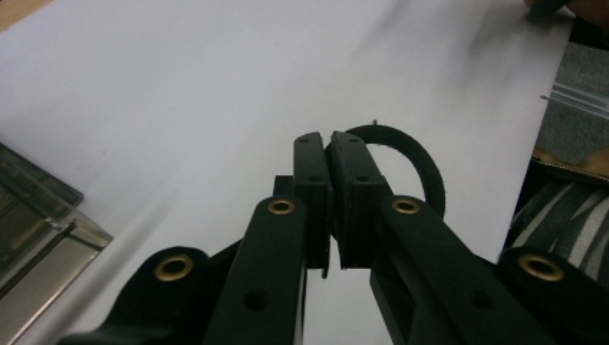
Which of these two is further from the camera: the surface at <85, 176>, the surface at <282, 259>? surface at <85, 176>
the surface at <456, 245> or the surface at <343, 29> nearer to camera surface at <456, 245>
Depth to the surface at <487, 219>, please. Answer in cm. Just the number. 21.5
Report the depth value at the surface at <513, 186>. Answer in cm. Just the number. 22.6
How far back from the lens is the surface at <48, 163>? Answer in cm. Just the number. 24.9
